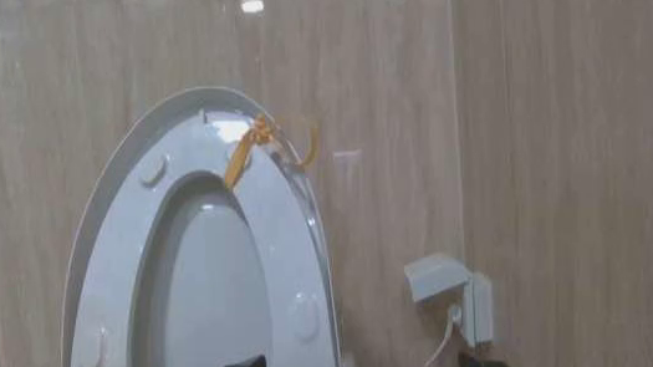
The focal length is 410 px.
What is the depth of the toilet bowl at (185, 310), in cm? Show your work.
Actual size ≈ 36.4 cm
Edges: (63, 317), (332, 303)
Apparent size = √((332 - 63)² + (317 - 303)²) = 269 px
Distance from the camera = focal length · actual size / apparent size = 410 · 36.4 / 269 = 55.5 cm
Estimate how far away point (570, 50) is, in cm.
46.5
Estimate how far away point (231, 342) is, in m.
0.60
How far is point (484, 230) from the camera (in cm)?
76.4
